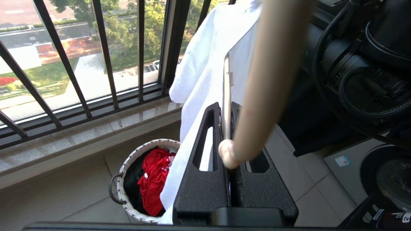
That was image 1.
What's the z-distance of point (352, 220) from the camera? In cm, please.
Roughly 42.2 cm.
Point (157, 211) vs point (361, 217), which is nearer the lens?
Point (361, 217).
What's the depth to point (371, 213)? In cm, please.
Roughly 42.8 cm.
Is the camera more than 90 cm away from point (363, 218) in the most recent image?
No.
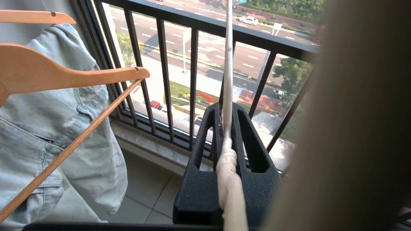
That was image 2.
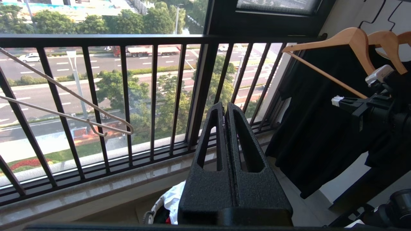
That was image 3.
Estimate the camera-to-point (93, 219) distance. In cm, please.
Roughly 105.8 cm.
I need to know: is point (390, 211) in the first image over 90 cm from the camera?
No.
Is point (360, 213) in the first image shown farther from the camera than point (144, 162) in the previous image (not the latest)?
No.
